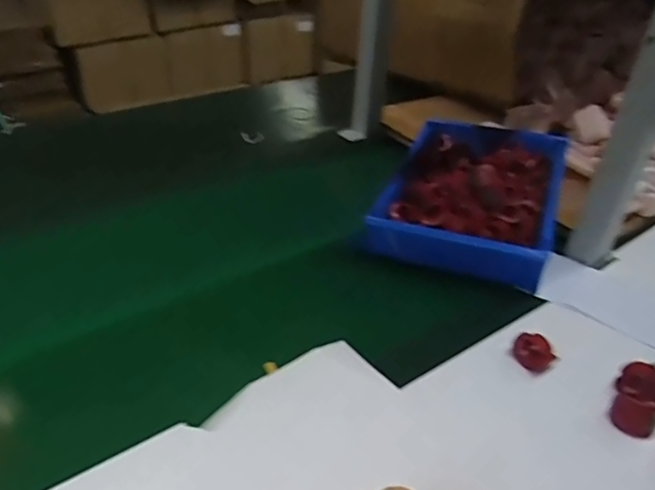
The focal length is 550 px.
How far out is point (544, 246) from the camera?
0.673 metres

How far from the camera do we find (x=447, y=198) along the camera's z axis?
696 millimetres

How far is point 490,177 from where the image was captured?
72.9 centimetres

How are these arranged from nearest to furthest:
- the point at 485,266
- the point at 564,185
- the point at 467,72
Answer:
the point at 485,266
the point at 564,185
the point at 467,72

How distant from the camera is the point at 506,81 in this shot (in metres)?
0.950

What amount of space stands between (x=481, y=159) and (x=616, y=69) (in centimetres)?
68.8

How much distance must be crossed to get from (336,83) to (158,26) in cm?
138.5

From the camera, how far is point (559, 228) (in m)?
0.718

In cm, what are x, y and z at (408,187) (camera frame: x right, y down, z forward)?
(10.2, -7.3, 69.5)

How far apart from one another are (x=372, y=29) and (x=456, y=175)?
1.087 ft

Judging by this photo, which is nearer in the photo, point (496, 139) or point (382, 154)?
point (496, 139)

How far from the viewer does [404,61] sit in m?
1.067

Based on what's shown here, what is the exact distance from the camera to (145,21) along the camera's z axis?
246.9 cm

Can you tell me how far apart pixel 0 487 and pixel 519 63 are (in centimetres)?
147.7

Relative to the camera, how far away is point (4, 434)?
130.6 cm

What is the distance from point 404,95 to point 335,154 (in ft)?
0.723

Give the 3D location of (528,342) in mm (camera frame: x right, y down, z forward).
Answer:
(196, 95, 537)

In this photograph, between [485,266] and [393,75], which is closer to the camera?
[485,266]

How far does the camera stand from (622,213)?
718 mm

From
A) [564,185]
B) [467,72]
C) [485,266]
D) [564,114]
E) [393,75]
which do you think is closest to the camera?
[485,266]

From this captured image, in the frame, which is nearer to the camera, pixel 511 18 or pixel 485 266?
pixel 485 266

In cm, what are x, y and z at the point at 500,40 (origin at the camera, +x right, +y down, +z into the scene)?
(28.7, -34.0, 91.4)

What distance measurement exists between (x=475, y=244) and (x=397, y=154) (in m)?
0.379
